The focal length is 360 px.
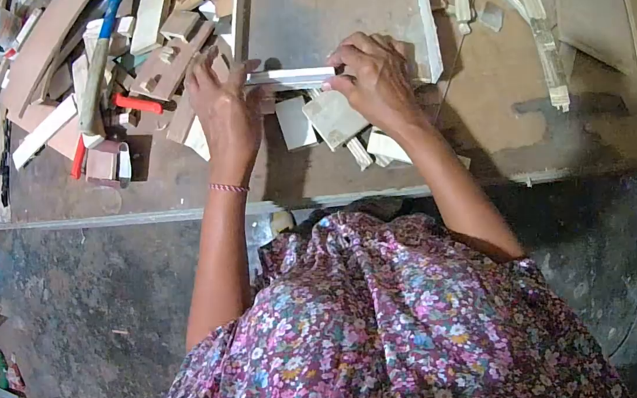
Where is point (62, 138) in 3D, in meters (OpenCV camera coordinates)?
(-0.438, -0.100, 0.493)

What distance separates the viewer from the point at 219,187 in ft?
1.141

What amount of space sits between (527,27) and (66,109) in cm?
75.8

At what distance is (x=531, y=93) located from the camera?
44.3 cm

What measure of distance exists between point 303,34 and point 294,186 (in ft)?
0.632

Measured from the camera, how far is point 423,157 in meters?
0.345

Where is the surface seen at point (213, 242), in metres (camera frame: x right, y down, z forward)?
(-0.107, 0.045, 0.354)

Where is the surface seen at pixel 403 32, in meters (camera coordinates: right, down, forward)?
(0.106, -0.203, 0.398)

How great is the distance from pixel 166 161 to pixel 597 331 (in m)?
1.849

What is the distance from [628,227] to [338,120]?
5.878ft

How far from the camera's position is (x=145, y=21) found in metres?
0.456

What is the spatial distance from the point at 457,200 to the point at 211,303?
27.4cm

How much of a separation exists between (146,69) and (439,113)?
416 millimetres

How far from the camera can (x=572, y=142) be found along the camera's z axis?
17.23 inches

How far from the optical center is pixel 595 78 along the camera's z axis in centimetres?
43.4

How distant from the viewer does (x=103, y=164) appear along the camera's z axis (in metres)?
0.463

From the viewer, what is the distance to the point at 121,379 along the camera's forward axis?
1527 millimetres

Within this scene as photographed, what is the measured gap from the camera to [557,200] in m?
1.296
